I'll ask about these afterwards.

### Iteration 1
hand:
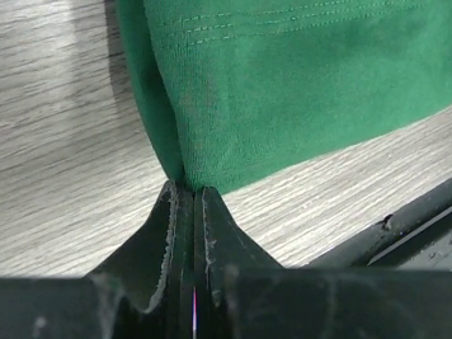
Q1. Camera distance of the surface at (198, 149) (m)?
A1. 0.164 m

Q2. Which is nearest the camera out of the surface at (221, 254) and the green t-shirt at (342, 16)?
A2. The surface at (221, 254)

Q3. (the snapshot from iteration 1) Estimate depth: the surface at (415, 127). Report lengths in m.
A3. 0.269 m

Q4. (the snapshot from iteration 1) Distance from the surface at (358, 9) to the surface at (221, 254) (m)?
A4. 0.143 m


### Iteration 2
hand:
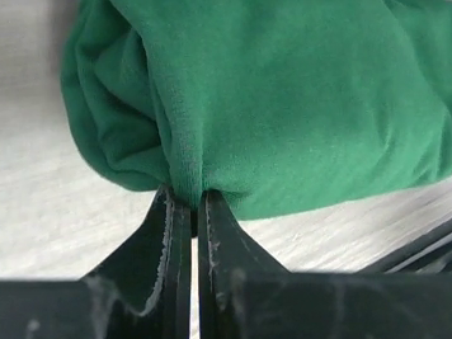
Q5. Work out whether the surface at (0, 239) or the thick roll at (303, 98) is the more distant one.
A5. The surface at (0, 239)

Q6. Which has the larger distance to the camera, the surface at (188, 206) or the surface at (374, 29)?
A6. The surface at (374, 29)

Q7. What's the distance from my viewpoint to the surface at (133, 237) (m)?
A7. 0.102 m

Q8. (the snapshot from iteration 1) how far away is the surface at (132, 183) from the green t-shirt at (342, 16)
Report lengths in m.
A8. 0.104 m

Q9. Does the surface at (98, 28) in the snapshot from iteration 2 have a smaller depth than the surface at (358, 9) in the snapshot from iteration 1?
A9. Yes

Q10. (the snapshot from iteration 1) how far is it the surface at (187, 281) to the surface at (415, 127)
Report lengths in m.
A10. 0.217 m

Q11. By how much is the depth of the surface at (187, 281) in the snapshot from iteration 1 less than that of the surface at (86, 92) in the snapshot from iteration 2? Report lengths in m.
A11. 0.079 m

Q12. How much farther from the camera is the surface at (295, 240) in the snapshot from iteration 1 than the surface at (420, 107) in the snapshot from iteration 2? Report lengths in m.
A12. 0.050 m

